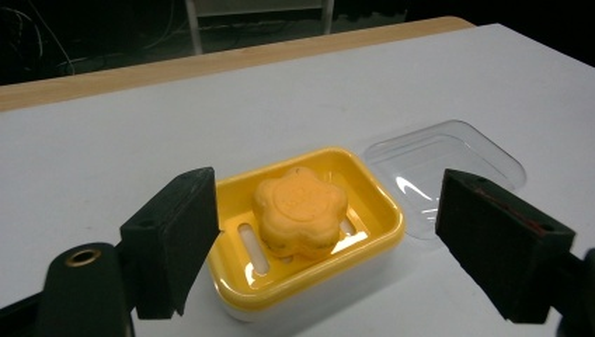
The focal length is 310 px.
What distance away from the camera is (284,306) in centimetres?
19.5

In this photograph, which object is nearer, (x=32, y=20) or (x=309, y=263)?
(x=309, y=263)

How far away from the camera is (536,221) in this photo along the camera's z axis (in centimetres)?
6.5

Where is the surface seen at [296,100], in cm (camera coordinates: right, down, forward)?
(-0.1, -7.9, 35.1)

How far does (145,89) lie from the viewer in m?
0.346

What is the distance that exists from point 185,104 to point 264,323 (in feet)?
0.793

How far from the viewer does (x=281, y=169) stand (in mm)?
229

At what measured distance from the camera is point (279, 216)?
0.187 metres

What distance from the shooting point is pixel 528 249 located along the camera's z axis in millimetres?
64

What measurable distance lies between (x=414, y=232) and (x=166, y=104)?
0.278 meters

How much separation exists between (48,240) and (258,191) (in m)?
0.155

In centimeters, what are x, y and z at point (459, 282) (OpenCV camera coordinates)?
(11.4, 8.1, 21.4)

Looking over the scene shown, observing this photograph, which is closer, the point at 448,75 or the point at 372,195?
the point at 372,195

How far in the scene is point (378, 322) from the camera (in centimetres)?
19.2

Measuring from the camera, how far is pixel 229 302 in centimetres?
16.4

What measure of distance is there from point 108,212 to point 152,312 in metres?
0.201

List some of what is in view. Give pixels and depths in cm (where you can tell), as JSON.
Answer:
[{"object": "orange flower-shaped soap", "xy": [301, 211], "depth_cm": 19.0}, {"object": "yellow soap dish", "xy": [372, 238]}]

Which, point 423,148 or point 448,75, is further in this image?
point 448,75
